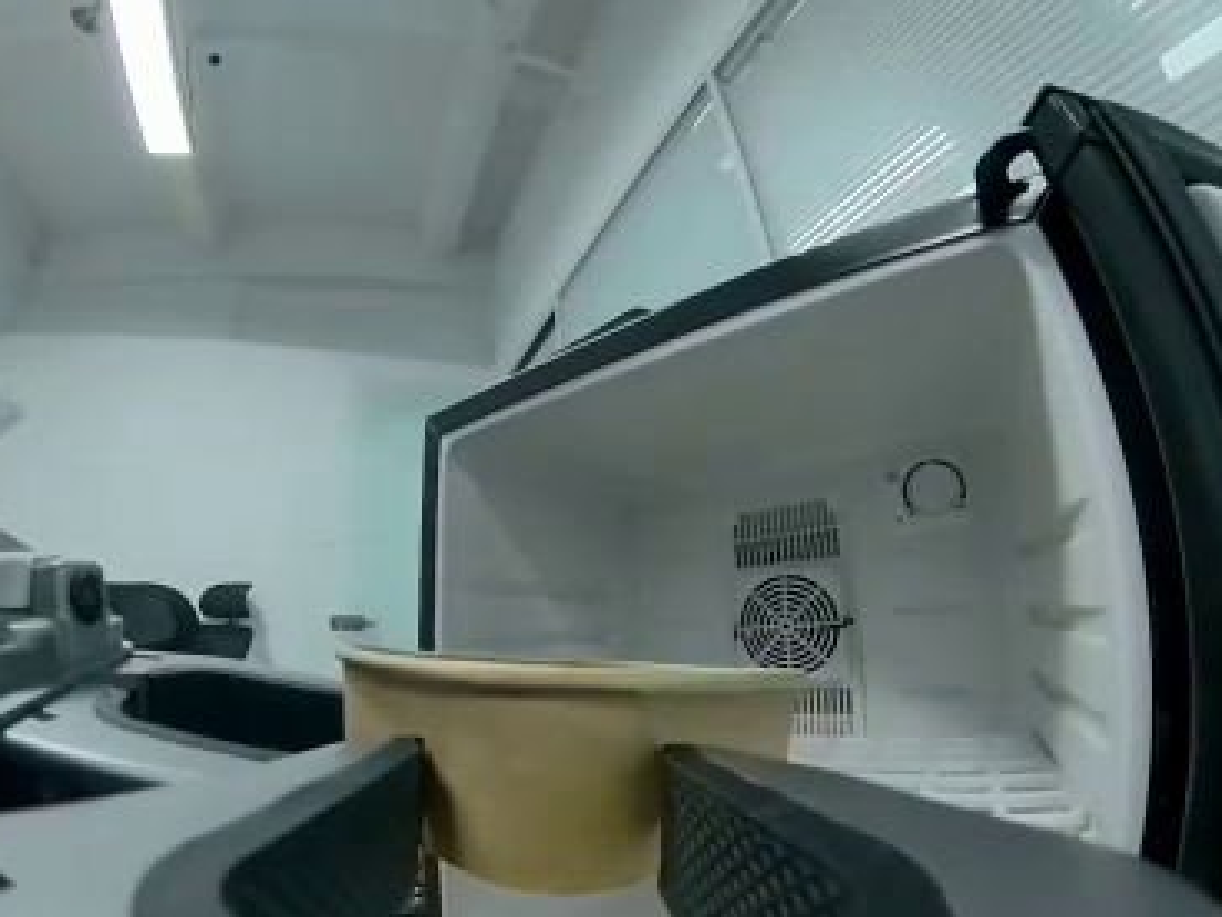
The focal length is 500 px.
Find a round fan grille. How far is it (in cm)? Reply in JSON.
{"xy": [788, 622], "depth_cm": 37.2}
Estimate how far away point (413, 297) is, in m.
2.885
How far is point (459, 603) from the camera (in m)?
0.362
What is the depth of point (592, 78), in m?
1.704
